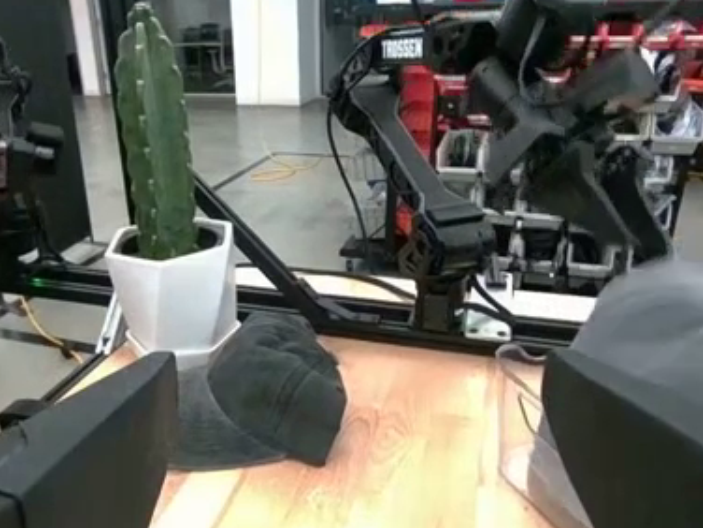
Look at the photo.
Find out if the surface at (x=356, y=326) is farther than 30 centimetres from the camera
[A] Yes
[B] No
A
Depth check: is the surface at (x=285, y=504) in front of the surface at (x=57, y=356) from the camera's point of view?
[A] No
[B] Yes
B
What is the depth value of the surface at (x=281, y=14)?
[A] 1138.7 centimetres
[B] 539.5 centimetres
B
